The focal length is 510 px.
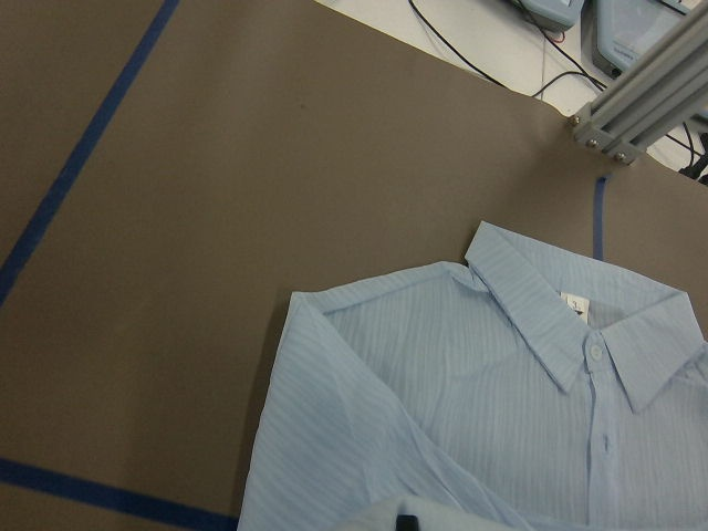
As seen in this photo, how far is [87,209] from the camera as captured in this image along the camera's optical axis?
312mm

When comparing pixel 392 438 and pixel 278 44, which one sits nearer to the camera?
pixel 392 438

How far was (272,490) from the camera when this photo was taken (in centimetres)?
28.5

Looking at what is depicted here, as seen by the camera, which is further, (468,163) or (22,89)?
(468,163)

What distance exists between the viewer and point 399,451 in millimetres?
316

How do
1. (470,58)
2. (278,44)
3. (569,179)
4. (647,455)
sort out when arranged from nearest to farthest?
(647,455)
(278,44)
(569,179)
(470,58)

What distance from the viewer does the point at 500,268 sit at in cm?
39.8

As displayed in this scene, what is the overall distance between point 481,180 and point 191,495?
31.6 cm

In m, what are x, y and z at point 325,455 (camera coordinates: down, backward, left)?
(0.110, -0.302, 0.017)

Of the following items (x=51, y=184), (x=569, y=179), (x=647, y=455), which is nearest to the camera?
(x=51, y=184)

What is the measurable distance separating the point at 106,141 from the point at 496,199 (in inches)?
11.65

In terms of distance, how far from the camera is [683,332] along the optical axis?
0.434m

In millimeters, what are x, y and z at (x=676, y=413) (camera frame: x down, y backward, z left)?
(114, -401, -253)

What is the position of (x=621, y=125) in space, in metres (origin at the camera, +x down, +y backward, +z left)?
(-0.127, -0.458, -0.239)

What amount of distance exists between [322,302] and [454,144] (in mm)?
193

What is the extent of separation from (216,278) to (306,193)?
9.3cm

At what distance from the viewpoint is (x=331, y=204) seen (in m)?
0.373

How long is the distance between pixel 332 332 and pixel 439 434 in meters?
0.095

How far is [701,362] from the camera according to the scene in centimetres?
43.0

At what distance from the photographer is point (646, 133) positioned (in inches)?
18.05

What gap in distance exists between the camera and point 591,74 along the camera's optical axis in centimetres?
72.6

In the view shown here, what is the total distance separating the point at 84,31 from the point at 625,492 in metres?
0.499

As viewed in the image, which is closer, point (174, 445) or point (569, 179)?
point (174, 445)
